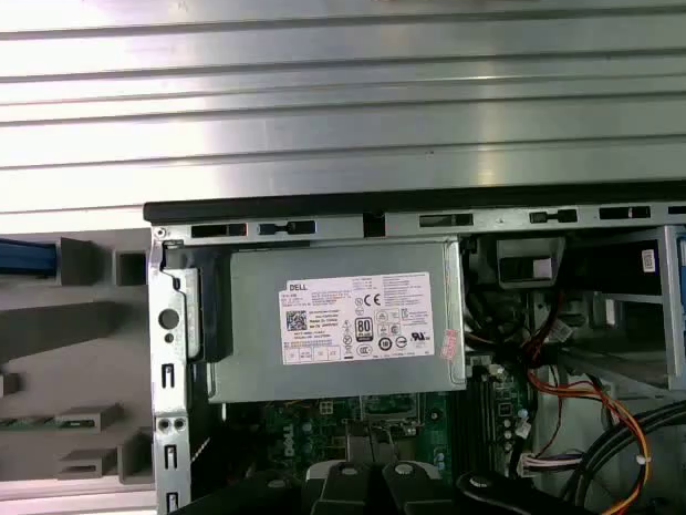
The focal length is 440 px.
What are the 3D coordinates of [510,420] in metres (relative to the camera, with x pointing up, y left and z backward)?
(-0.133, -0.137, -0.353)

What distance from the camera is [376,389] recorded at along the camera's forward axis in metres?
0.221

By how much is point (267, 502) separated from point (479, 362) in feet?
0.956

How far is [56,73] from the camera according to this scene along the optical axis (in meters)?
0.384

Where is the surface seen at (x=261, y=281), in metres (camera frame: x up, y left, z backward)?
(-0.012, 0.041, -0.222)

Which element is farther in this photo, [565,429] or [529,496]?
[565,429]

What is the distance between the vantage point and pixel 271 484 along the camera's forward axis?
10.3cm

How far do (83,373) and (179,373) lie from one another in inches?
8.64

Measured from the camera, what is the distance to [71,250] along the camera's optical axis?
13.56 inches

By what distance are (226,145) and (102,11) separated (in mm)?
163

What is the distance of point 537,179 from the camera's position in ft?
1.273

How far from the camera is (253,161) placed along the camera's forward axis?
15.13 inches

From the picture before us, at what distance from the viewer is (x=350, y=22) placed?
390mm

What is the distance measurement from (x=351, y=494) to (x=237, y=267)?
0.145 metres

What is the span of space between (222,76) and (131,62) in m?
0.082

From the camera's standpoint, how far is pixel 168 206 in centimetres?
21.0

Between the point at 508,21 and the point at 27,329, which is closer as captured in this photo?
the point at 27,329

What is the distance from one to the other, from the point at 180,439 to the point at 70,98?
0.331 m

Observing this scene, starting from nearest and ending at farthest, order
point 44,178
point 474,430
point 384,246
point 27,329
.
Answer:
point 384,246 < point 27,329 < point 474,430 < point 44,178

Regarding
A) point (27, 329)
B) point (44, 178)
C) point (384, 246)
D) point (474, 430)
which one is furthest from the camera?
point (44, 178)

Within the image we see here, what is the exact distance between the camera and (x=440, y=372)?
0.726ft

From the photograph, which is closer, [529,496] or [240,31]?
[529,496]

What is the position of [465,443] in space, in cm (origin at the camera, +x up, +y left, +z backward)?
(-15.3, -10.0, -35.5)
